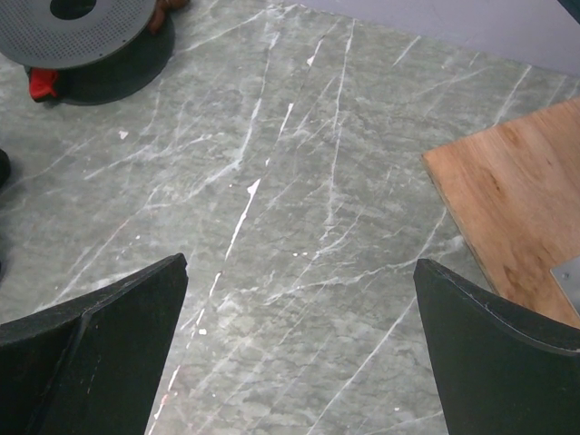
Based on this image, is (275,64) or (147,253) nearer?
(147,253)

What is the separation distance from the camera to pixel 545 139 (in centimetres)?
44.3

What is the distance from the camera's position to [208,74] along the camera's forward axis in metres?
0.515

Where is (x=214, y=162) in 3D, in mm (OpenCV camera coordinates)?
(-88, -65, 470)

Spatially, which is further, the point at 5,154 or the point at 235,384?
the point at 5,154

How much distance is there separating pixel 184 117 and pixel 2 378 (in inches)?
18.13

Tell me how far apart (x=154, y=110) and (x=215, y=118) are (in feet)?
0.257

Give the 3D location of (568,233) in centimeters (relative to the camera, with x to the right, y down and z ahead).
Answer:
(29.9, 1.8, 40.2)

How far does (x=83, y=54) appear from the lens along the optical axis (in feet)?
1.475

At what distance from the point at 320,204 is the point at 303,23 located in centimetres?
27.1

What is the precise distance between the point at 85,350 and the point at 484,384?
0.089 metres

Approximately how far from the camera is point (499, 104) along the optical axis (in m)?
0.477

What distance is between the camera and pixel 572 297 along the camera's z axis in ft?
1.238

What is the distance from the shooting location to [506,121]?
46.8cm

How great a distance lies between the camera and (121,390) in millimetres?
104

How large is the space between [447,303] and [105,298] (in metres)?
0.092

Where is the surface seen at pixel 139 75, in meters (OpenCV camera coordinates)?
(-0.192, -0.181, 0.512)

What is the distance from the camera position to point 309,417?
36.9cm

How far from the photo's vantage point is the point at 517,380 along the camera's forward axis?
7.2 centimetres

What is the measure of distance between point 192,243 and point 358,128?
0.237 m

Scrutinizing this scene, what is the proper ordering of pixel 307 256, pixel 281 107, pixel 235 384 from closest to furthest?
pixel 235 384
pixel 307 256
pixel 281 107

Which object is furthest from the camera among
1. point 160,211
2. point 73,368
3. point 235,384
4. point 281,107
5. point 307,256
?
point 281,107

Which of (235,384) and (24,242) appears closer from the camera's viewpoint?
(235,384)
